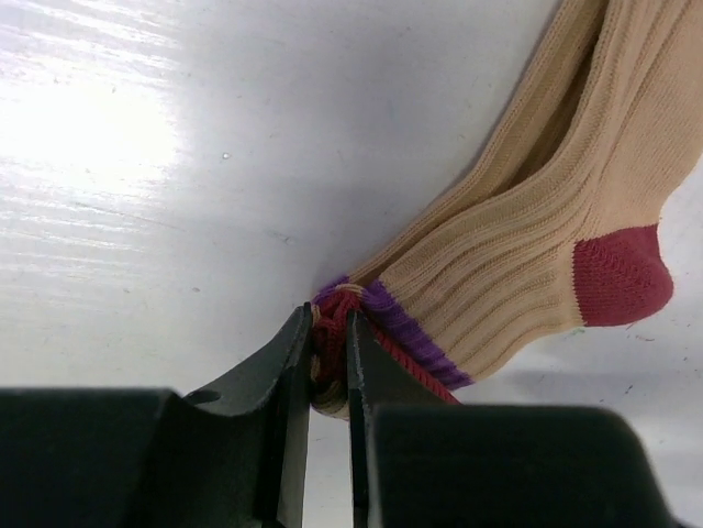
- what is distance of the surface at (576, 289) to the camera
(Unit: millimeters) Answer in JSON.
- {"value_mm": 162}
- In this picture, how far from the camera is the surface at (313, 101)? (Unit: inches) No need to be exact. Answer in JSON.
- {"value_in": 5}
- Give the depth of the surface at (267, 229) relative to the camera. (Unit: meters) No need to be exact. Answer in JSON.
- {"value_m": 0.14}
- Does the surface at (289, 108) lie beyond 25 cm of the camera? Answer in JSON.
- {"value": false}
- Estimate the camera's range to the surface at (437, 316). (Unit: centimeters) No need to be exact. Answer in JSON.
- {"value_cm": 16}
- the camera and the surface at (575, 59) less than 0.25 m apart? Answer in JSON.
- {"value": true}
